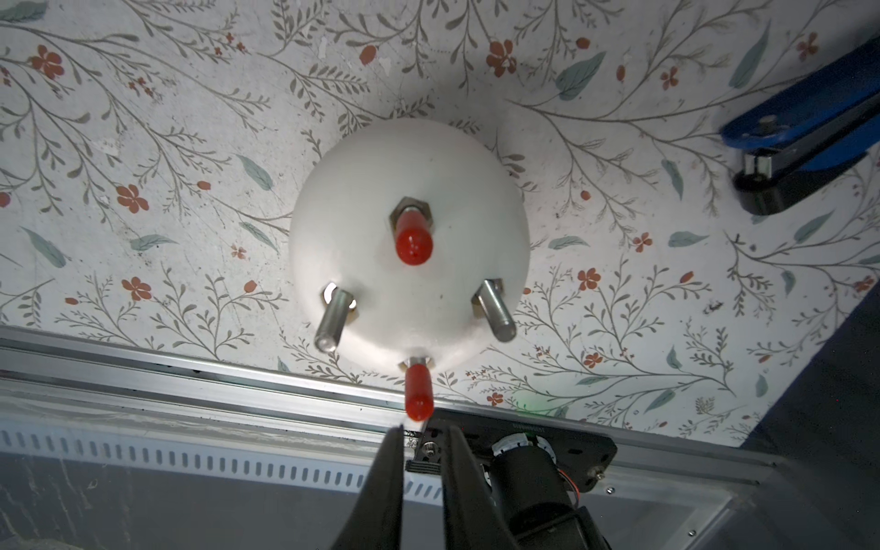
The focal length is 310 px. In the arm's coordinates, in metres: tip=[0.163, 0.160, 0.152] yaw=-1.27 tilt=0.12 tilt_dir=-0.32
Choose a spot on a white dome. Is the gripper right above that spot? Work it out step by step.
White dome: pixel (361, 229)
Spot straight below the gripper: (426, 417)
Gap right in the picture ≈ -0.022 m
Gap up in the picture ≈ 0.055 m
Picture right, in the arm's axes = (cos(yaw), sin(yaw)) = (cos(-1.27), sin(-1.27)) = (0.296, -0.955)
Picture up, in the arm's axes = (-sin(yaw), cos(yaw)) = (0.955, 0.296)
Move = gap right × picture right + gap up × picture up = -0.022 × (0.296, -0.955) + 0.055 × (0.955, 0.296) = (0.046, 0.037) m
Goal = tip + move = (0.163, 0.160) + (0.046, 0.037) = (0.209, 0.197) m
Distance to move = √(0.046² + 0.037²) = 0.059 m
Lined up (within 0.02 m)? 0.059 ≥ 0.02, so no
